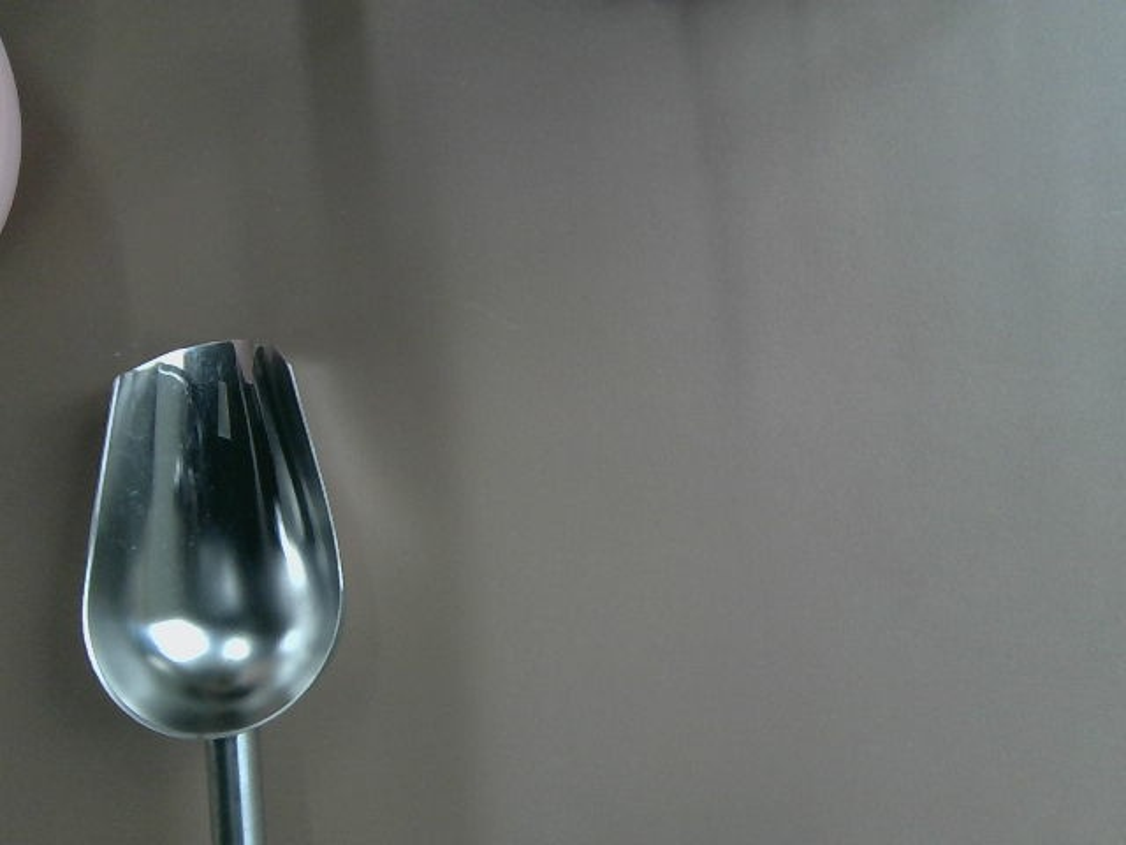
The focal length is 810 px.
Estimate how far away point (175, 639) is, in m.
0.30
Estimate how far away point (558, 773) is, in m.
0.34
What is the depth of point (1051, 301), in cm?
32.2
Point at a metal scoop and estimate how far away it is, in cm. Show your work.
Location: (213, 597)
Edge pixels: (87, 576), (341, 605)
Apparent size = sqrt((341 - 87)^2 + (605 - 576)^2) = 256 px
Actual size: about 9.2 cm
Distance from the camera = focal length * actual size / apparent size = 810 * 9.2 / 256 = 29.1 cm
